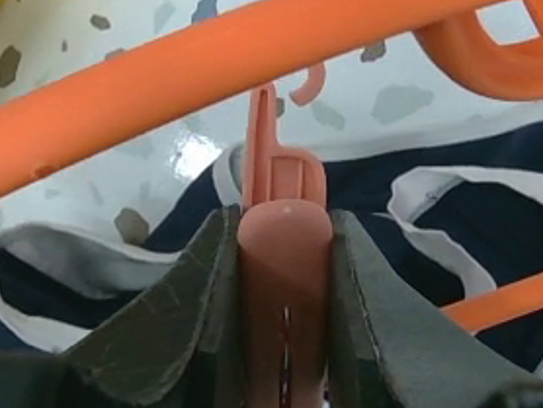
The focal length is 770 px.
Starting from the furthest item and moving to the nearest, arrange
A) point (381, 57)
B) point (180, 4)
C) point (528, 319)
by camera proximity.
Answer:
point (180, 4), point (381, 57), point (528, 319)

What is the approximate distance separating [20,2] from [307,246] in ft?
0.905

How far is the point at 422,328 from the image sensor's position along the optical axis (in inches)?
3.48

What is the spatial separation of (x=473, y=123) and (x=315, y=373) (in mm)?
184

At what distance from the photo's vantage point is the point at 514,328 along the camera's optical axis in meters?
0.280

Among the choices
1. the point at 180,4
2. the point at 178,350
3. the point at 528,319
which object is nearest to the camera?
the point at 178,350

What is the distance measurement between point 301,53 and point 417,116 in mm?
235

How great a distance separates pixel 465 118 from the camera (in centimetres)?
29.4

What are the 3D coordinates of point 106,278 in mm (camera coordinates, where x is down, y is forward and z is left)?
(30, 318, 67)

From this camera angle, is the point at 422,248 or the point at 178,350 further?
the point at 422,248

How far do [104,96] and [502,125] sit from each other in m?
0.242

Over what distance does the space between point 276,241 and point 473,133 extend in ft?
0.619

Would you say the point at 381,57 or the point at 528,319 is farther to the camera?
the point at 381,57

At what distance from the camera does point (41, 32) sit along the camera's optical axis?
0.350 meters

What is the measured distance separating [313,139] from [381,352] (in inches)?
9.34

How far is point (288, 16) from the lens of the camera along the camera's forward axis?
71 mm

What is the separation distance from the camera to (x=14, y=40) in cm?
35.5

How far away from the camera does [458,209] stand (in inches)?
10.96

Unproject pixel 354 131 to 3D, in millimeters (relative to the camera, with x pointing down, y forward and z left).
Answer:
(-29, 309, -34)

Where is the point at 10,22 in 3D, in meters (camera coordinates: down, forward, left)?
(-0.085, 0.355, 0.121)

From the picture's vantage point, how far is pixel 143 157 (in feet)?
1.120

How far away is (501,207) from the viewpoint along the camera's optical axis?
0.272 metres
